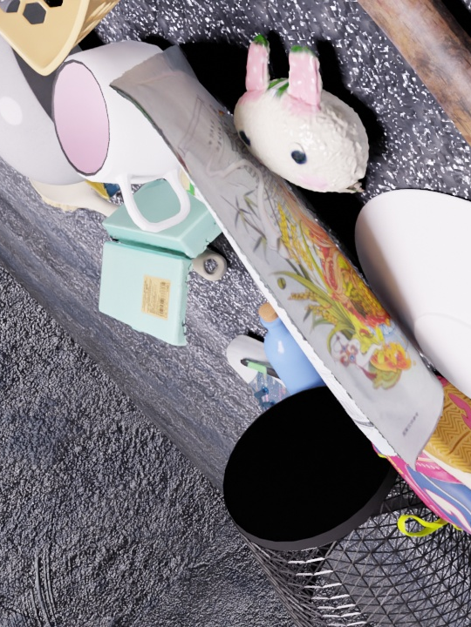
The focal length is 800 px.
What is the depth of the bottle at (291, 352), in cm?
75.4
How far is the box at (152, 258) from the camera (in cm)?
66.1
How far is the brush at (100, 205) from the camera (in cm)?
82.2
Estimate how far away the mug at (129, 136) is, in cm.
51.6
